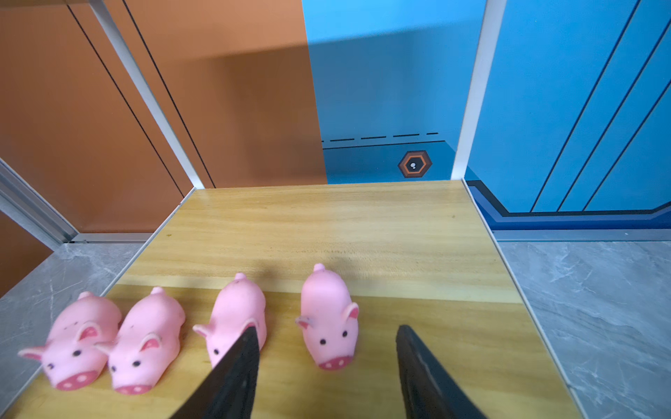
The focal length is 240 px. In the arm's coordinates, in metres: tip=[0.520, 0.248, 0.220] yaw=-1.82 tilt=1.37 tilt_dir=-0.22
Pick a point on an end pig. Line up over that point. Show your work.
End pig: pixel (329, 323)
Going straight down, the gripper lands at: (334, 368)
Error right in the image ≈ 0.000 m
Error up in the image ≈ 0.013 m
Image right, in the arm's axes = (cos(yaw), sin(yaw)) = (cos(-1.82), sin(-1.82)) = (-0.247, -0.969)
Image up, in the arm's axes = (-sin(yaw), cos(yaw)) = (0.969, -0.247)
Move = error right · image right + error up · image up = 0.000 · (-0.247, -0.969) + 0.013 · (0.969, -0.247) = (0.013, -0.003) m
Goal = tip + move = (0.520, 0.248) + (0.013, -0.003) = (0.533, 0.245) m
Length of the move = √(0.013² + (-0.003)²) = 0.013 m
Lined up before moving (within 0.02 m)? 0.013 < 0.02, so yes
